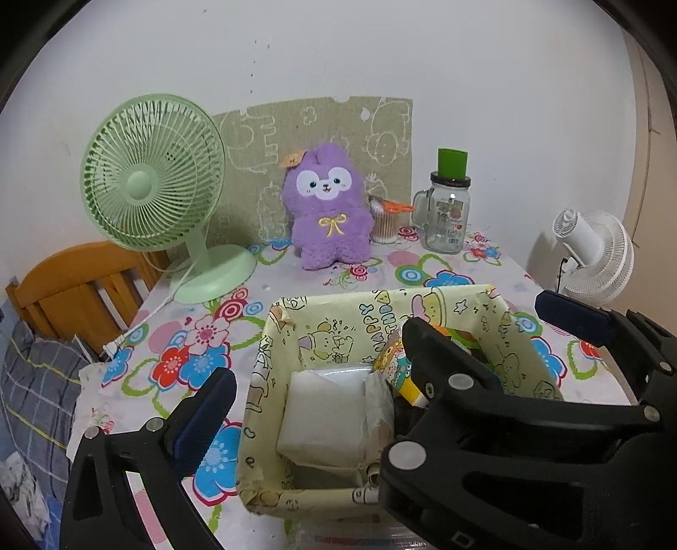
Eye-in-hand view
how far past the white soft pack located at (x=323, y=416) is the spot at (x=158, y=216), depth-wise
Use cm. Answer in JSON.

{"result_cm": 8.8}

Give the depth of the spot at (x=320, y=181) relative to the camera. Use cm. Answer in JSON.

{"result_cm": 38.7}

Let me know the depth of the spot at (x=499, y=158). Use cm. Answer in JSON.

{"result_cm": 46.5}

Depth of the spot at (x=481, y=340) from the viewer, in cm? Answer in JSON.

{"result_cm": 21.2}

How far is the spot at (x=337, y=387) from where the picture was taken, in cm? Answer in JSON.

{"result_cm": 19.0}

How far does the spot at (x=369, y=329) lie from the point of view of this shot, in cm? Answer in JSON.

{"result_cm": 21.8}

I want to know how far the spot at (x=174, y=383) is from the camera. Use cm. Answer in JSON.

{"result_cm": 24.9}

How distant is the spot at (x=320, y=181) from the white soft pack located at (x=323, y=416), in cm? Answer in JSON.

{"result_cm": 34.9}

